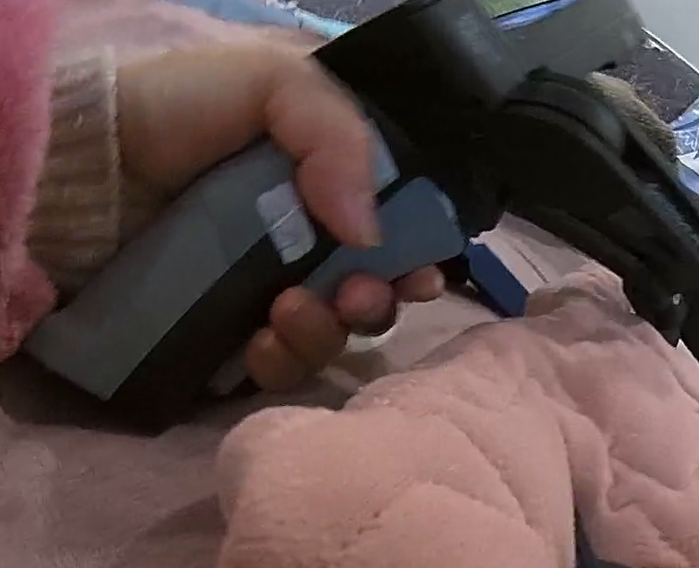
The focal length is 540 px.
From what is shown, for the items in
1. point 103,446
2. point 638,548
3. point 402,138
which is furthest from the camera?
point 402,138

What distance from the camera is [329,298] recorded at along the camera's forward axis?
15.6cm

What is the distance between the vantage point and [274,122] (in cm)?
13.9

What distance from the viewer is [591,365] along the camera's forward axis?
13.5cm

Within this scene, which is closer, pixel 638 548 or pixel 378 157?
pixel 638 548

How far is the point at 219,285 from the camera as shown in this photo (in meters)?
0.14

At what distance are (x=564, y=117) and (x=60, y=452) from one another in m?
0.16

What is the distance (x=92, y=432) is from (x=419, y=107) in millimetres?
124

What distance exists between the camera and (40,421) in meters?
0.12

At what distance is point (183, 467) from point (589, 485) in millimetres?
104

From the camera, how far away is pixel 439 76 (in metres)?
0.14

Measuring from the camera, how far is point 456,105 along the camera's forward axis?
14.2 cm

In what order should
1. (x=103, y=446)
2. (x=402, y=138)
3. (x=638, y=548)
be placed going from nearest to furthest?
(x=638, y=548), (x=103, y=446), (x=402, y=138)

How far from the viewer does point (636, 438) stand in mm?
121

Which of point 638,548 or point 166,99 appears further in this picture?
point 166,99

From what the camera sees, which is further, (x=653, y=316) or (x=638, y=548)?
(x=653, y=316)

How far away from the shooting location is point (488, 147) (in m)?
0.15

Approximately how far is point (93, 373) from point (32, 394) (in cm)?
2.1

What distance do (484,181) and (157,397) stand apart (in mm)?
113

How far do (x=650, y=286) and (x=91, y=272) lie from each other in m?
0.17

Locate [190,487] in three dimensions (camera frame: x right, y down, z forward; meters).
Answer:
(-0.043, 0.050, 0.129)

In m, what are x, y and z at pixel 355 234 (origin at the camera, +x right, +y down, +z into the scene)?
(0.001, -0.013, 0.141)

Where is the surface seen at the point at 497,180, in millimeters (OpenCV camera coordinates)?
(43, -32, 157)
